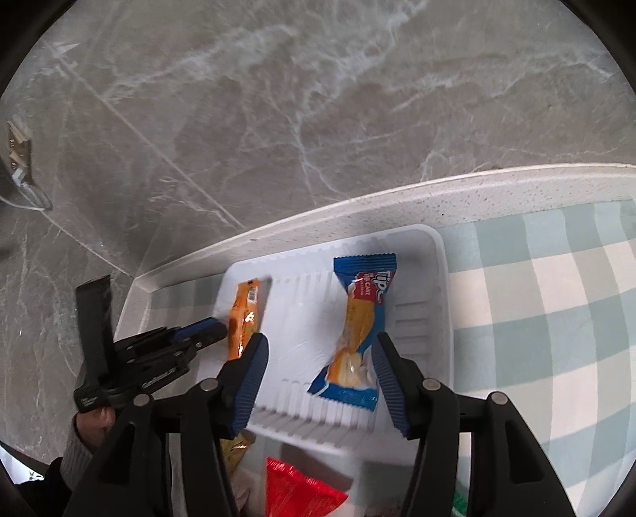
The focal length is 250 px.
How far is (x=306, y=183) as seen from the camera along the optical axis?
217 mm

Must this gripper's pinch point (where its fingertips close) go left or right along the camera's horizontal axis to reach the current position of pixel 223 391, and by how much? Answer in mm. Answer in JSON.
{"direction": "left", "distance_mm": 33}

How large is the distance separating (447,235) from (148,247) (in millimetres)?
462

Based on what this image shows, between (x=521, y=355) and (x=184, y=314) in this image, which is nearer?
(x=521, y=355)

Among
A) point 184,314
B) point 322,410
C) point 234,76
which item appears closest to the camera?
point 234,76

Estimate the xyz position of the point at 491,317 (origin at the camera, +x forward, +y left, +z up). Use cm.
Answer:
(16.2, -14.2, -3.5)

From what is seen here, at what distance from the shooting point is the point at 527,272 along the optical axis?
157 mm

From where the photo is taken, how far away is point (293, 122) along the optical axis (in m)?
0.160

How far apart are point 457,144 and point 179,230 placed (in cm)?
35.4

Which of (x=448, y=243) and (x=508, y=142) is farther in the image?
(x=448, y=243)

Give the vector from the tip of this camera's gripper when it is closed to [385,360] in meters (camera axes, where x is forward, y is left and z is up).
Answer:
(-0.034, -0.027, 0.001)

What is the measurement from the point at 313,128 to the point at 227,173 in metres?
0.099

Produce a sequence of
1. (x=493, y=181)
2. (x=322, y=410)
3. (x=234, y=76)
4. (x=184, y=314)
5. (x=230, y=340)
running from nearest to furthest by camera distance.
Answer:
(x=234, y=76) < (x=493, y=181) < (x=322, y=410) < (x=230, y=340) < (x=184, y=314)

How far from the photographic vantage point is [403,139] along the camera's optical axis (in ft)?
0.523

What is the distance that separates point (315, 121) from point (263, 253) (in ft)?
0.610

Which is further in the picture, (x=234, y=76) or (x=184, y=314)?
(x=184, y=314)

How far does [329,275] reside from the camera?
0.874ft

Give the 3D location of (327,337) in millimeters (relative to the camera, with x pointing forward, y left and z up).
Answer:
(235, -9, -62)

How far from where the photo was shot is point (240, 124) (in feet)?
0.536

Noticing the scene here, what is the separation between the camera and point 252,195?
239 millimetres

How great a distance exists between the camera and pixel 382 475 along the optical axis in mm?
144

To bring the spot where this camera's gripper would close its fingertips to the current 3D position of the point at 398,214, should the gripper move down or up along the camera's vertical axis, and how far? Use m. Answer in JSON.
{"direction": "up", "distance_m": 0.092}

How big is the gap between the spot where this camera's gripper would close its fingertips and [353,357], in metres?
0.063

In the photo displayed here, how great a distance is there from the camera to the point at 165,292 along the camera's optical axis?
0.469 meters

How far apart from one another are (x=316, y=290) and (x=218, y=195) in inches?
5.98

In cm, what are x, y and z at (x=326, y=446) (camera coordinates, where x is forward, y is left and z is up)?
(15.4, -0.6, -13.2)

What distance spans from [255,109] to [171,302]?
1.390 feet
